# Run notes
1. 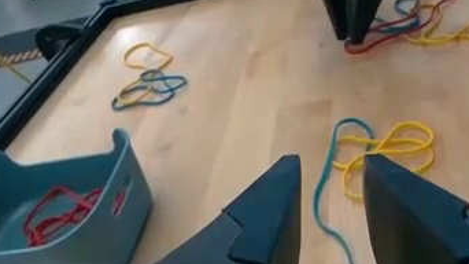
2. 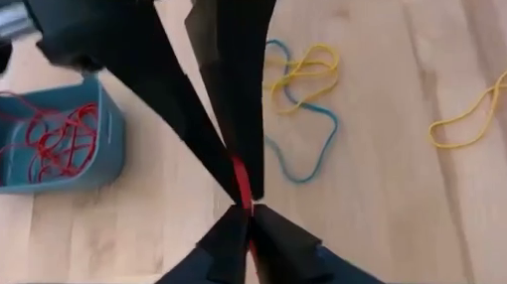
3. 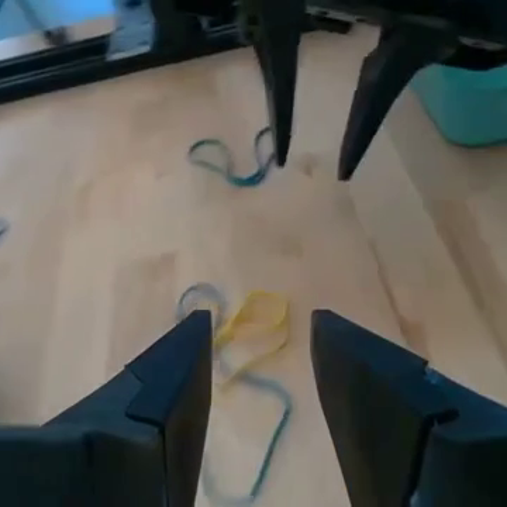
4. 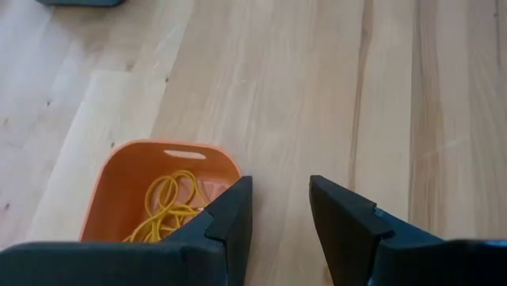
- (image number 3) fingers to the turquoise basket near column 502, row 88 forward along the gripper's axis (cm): 22.9
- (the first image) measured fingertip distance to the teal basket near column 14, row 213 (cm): 35.7
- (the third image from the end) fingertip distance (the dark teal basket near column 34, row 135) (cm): 31.5
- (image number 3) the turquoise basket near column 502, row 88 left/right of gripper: right
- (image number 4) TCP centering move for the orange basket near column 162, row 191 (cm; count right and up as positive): -9.2, -5.8
